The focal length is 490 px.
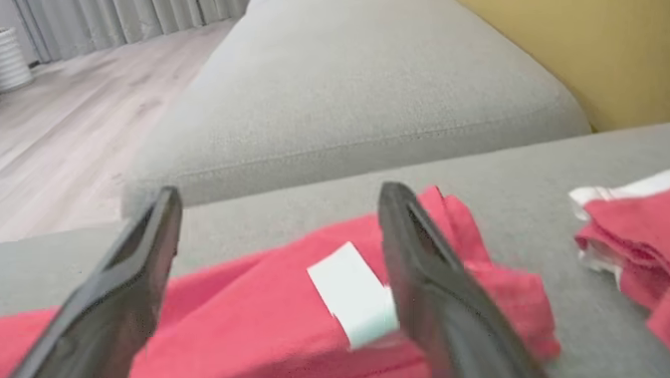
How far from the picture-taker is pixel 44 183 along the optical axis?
4.809ft

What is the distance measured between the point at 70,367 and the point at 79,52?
4060mm

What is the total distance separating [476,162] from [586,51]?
1.034 feet

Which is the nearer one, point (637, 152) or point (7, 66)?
point (637, 152)

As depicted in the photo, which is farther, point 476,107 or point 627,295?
point 476,107

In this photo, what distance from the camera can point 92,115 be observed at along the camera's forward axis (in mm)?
2004

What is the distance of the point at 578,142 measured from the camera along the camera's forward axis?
1.321ft

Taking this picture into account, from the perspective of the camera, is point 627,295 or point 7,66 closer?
point 627,295

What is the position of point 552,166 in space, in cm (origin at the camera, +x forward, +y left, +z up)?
(36.1, -15.0, 1.7)

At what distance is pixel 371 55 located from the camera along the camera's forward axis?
68.1 centimetres

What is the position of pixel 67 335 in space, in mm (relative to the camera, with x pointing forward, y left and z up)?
(69, 40, -22)

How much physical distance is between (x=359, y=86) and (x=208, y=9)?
3.182 meters

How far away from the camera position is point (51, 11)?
3.332 m

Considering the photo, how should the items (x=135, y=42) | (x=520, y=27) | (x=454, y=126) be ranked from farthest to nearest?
(x=135, y=42), (x=520, y=27), (x=454, y=126)

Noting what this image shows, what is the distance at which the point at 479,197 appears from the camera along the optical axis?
13.10 inches

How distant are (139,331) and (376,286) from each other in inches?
5.47

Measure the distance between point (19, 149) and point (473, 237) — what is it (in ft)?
6.754

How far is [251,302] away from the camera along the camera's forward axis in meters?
0.234

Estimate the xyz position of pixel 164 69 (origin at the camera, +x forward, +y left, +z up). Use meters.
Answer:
(2.462, 0.894, 0.629)

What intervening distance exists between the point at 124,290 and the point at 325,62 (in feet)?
2.130

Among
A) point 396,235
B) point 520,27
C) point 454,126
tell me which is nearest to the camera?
point 396,235

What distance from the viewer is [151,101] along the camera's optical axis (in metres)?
2.005

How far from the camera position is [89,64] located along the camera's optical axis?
10.113 ft
